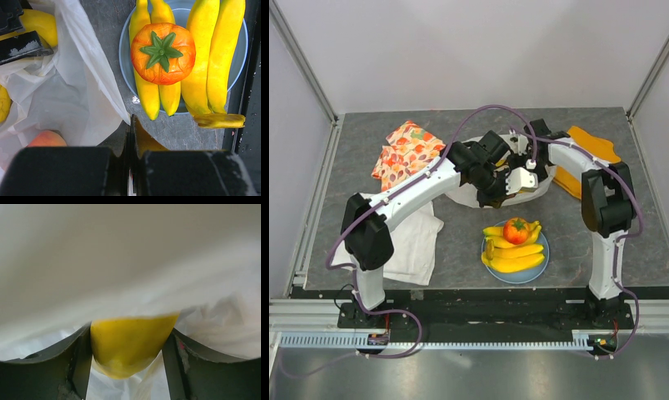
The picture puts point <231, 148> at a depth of 0.34 m.
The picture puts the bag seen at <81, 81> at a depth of 0.27 m.
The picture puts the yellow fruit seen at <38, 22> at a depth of 0.20 m.
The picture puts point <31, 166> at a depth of 0.03 m.
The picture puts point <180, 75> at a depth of 0.18 m.
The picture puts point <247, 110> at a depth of 0.31 m.
